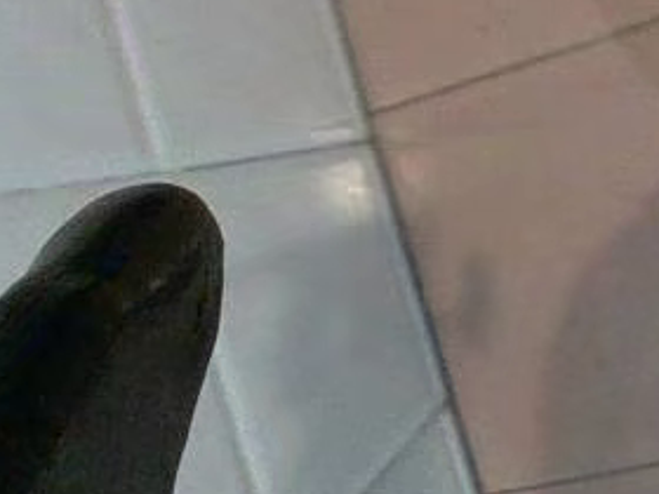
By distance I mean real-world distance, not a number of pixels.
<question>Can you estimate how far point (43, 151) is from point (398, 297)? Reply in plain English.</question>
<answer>The vector from point (398, 297) to point (43, 151) has a length of 30 centimetres.</answer>
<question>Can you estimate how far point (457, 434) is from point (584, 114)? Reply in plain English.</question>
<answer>The vector from point (584, 114) to point (457, 434) has a length of 23 centimetres.</answer>
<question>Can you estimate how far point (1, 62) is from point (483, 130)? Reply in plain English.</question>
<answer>The vector from point (483, 130) to point (1, 62) has a length of 37 centimetres.</answer>
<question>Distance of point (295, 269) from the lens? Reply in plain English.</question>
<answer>The depth of point (295, 269) is 50 centimetres.</answer>
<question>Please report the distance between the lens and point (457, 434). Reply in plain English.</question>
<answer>From the viewpoint of this photo, point (457, 434) is 64 centimetres away.</answer>
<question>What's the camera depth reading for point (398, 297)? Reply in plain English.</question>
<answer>From the lens, point (398, 297) is about 61 centimetres away.</answer>
